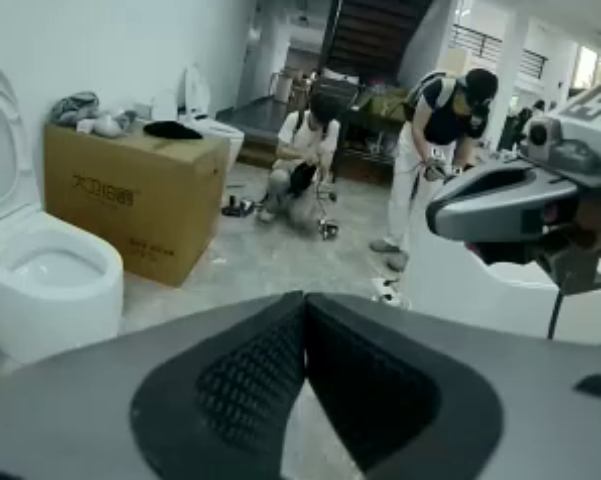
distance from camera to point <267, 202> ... 242.2cm
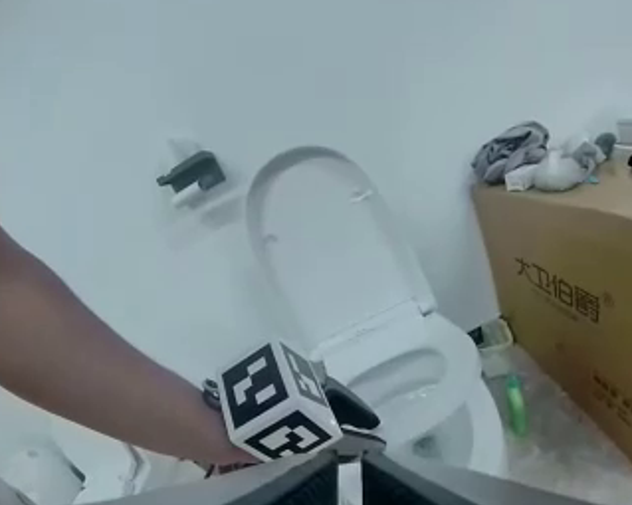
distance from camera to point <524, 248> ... 77.5cm
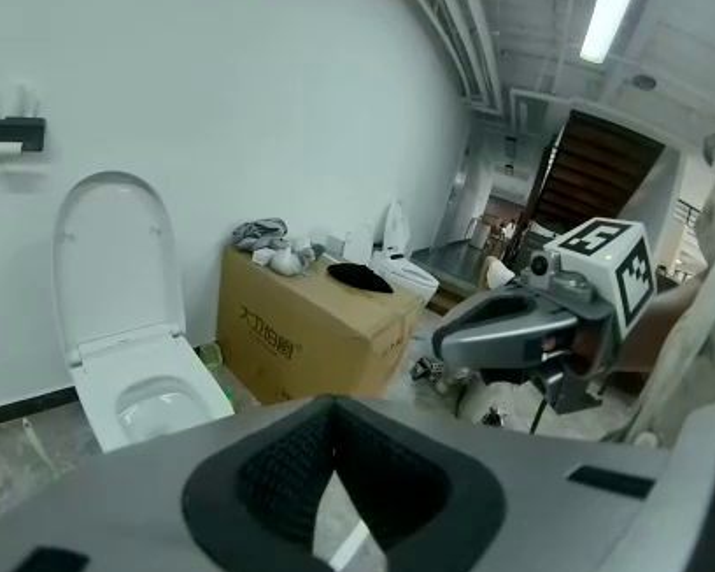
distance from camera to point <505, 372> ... 20.7cm
